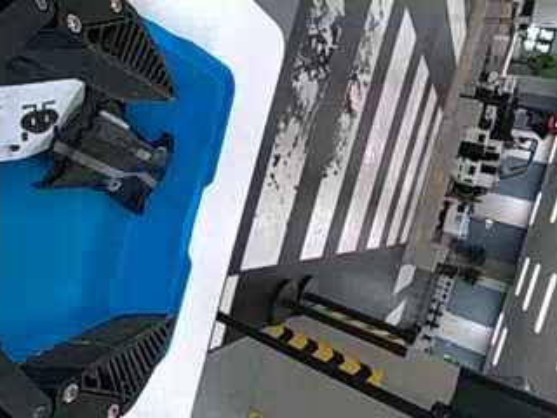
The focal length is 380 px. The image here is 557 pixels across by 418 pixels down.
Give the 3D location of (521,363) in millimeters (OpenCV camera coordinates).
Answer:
(4871, 3103, 7111)

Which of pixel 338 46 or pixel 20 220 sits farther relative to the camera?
pixel 338 46

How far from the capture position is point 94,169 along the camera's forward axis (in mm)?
318

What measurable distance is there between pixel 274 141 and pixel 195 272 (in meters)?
1.538

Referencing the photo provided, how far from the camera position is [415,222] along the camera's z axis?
6.475 metres

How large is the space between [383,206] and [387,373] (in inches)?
91.88

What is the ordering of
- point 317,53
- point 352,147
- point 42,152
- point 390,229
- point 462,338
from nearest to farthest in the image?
point 42,152
point 317,53
point 352,147
point 390,229
point 462,338

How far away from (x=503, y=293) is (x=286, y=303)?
36.192 ft

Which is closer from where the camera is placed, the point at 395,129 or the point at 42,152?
the point at 42,152

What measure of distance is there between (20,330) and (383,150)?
3717 millimetres

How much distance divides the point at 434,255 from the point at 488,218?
19.387 feet

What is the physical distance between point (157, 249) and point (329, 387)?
2.315 m

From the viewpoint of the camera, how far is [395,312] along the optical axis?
7337mm

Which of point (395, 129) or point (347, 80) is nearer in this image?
point (347, 80)

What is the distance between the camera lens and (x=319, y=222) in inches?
111.40

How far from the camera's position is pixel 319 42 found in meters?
2.116

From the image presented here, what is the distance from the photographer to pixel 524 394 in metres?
1.357

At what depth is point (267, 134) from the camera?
6.387ft

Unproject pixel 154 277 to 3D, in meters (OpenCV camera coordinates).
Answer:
(-0.130, 0.072, 0.409)

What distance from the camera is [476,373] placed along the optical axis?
1.453 m

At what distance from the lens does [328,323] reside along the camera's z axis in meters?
2.437

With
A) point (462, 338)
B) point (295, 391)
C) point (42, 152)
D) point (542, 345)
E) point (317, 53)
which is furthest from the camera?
point (462, 338)

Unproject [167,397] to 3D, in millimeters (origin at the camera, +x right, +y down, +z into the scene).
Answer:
(-161, 278, 569)
